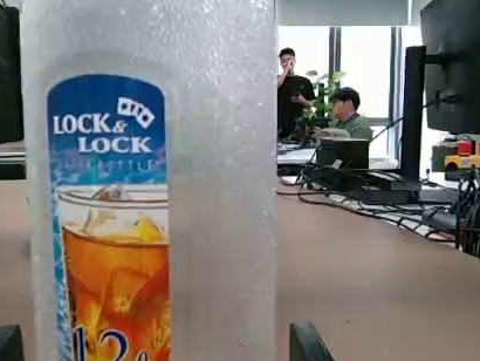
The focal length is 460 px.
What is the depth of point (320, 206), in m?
0.88
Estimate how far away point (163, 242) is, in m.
0.13
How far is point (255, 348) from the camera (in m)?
0.15
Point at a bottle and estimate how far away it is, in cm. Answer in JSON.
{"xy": [149, 27], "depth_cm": 12.5}
